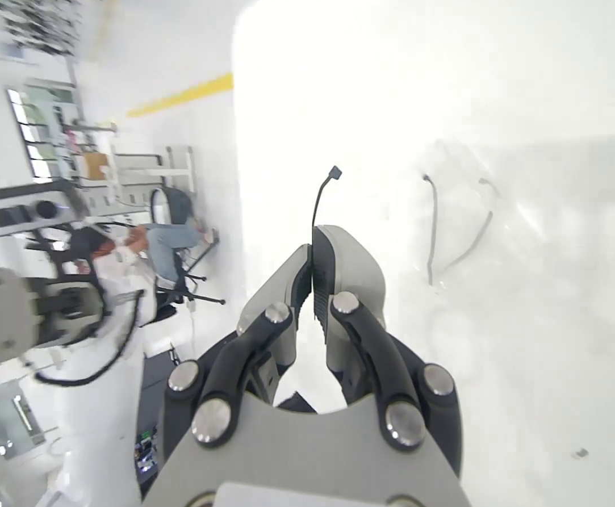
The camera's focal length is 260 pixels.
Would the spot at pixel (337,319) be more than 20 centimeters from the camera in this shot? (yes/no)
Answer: No
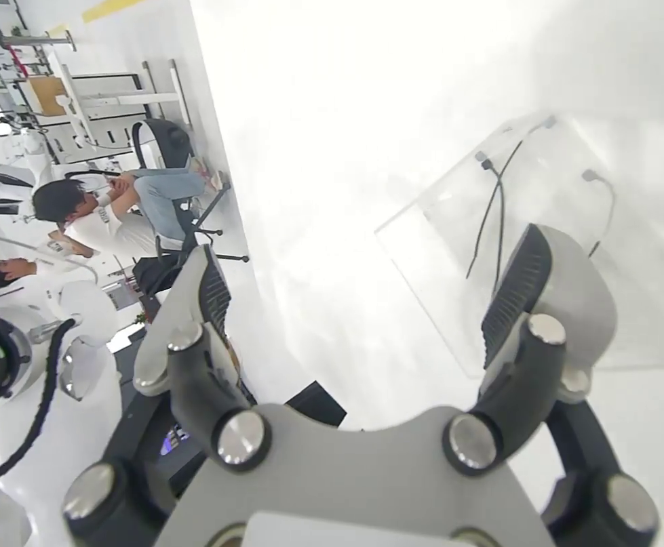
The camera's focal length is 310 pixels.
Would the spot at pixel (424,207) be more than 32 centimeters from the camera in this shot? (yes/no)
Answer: No
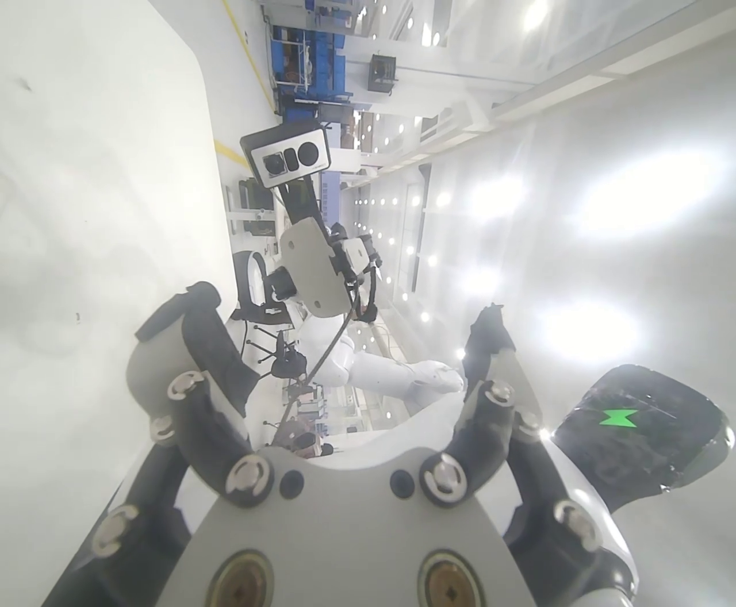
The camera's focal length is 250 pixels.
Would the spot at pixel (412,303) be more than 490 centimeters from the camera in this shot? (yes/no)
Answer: Yes
